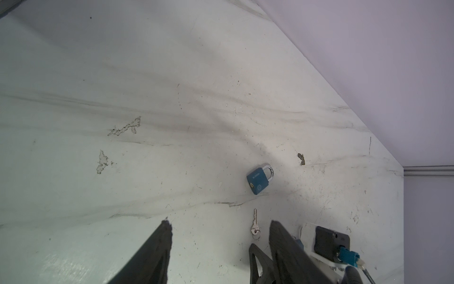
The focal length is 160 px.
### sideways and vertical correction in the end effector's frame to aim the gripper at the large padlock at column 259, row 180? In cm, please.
right 7.3, then down 11.6

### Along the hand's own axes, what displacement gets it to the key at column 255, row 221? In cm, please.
right 6.4, then down 18.0, then forward 14.6

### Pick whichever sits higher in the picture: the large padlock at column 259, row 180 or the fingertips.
the large padlock at column 259, row 180

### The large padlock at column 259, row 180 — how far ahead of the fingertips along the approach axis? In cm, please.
18.0

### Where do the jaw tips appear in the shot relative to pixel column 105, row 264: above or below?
above

